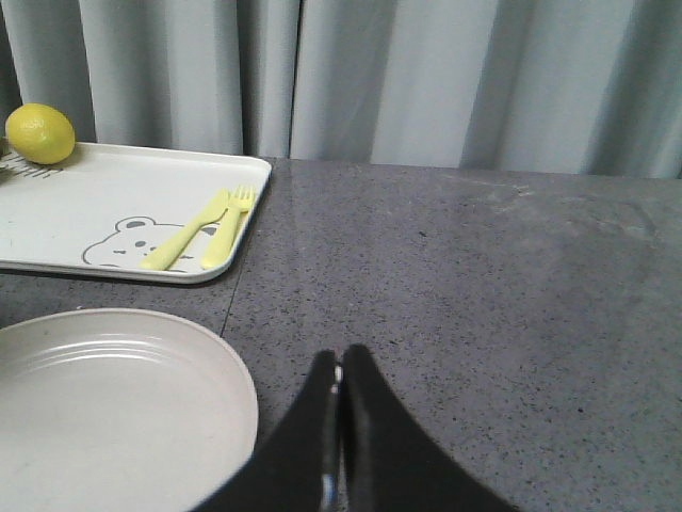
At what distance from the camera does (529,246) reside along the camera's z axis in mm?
522

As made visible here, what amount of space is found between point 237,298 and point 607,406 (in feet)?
0.89

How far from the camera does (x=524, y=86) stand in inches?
26.61

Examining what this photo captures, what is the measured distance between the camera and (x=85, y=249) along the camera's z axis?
0.46 meters

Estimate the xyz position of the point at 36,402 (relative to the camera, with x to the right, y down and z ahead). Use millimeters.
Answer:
(-178, 94, 313)

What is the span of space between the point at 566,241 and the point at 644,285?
0.09 meters

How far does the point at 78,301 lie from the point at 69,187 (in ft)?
0.69

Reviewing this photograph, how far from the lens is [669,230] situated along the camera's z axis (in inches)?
22.63

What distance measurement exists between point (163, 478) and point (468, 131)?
55.5 centimetres

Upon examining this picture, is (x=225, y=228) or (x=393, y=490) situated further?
(x=225, y=228)

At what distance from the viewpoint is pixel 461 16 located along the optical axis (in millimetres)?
615

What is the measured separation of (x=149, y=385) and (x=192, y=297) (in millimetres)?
97

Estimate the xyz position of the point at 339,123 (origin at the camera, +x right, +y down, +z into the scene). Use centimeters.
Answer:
(0.2, -15.8, 69.1)

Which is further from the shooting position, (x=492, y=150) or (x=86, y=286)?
(x=492, y=150)

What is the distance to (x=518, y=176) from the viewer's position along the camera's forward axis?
2.248 feet

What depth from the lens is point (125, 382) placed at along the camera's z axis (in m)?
0.33

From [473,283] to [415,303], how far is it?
66 mm

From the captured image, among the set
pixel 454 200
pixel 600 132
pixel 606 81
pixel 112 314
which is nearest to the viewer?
pixel 112 314

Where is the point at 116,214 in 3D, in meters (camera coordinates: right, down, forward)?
(-0.215, -0.028, 0.514)

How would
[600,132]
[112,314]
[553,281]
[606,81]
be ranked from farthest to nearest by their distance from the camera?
1. [600,132]
2. [606,81]
3. [553,281]
4. [112,314]

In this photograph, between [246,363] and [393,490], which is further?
[246,363]

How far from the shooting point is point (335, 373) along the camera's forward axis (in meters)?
0.10

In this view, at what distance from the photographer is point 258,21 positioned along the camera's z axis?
629mm
